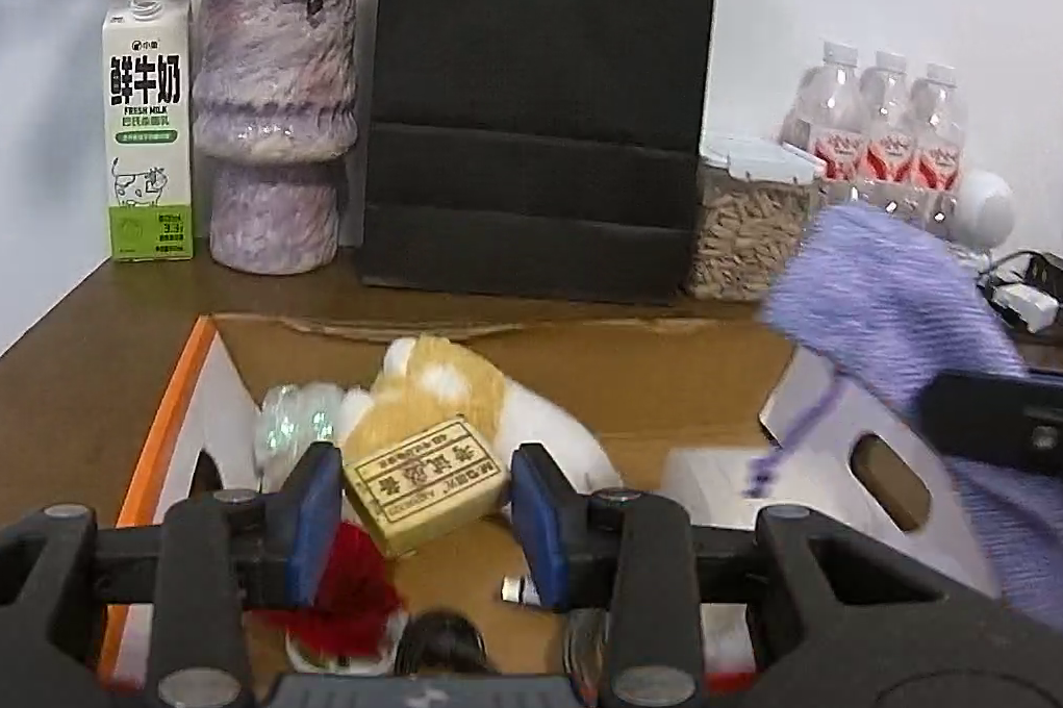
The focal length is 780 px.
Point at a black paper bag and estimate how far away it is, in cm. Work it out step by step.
Position in the image: (540, 84)
Edges: (368, 76), (705, 94)
Size in pixels = √((705 - 368)² + (94 - 76)²) = 337 px
Real size ≈ 25.7 cm
Depth = focal length · real size / size in pixels = 780 · 25.7 / 337 = 59.5 cm
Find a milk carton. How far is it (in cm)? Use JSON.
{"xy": [150, 126], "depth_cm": 60.5}
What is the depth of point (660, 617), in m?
0.071
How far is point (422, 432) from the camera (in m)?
0.301
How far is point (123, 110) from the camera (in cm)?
59.6
